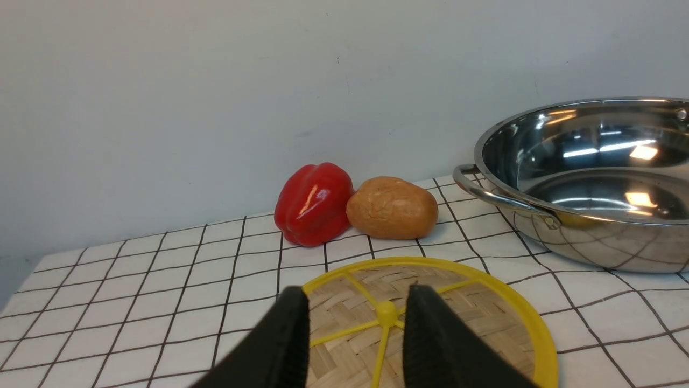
From the look of it, the spot at (568, 349) is 34.0 centimeters from the camera.
In camera coordinates, the spot at (380, 96) has a depth of 55.6 centimeters.
The photo places the spot at (100, 366) at a depth of 40.2 centimeters.
The spot at (520, 200) appears at a camera distance of 38.7 centimeters.
The spot at (634, 169) and the spot at (26, 149) are 64.7 centimeters apart.
The range from the camera to the spot at (634, 169) is 51.0 centimeters.
The camera is separated from the spot at (26, 149) by 52.8 centimeters.
